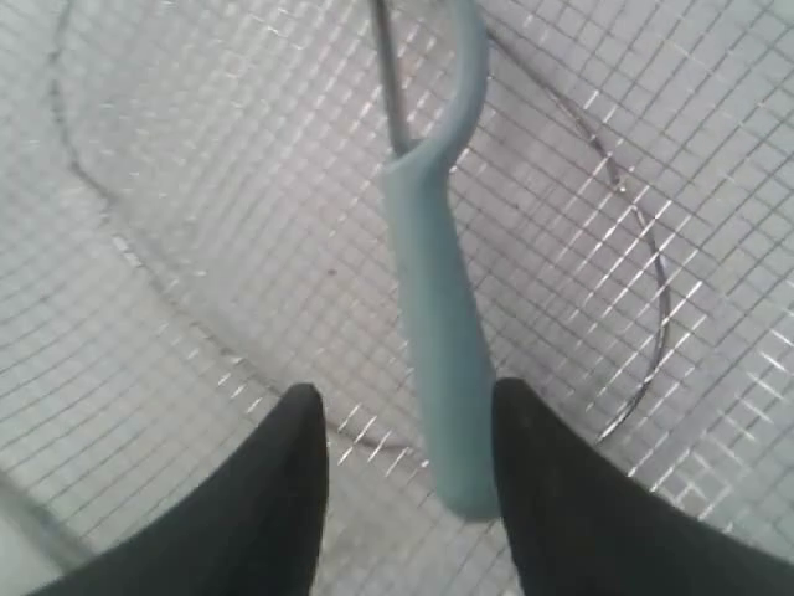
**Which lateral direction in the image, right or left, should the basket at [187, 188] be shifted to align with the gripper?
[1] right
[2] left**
1

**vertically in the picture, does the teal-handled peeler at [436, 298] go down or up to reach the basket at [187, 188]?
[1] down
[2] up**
2

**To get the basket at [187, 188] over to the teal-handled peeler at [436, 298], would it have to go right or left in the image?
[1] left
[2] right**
2

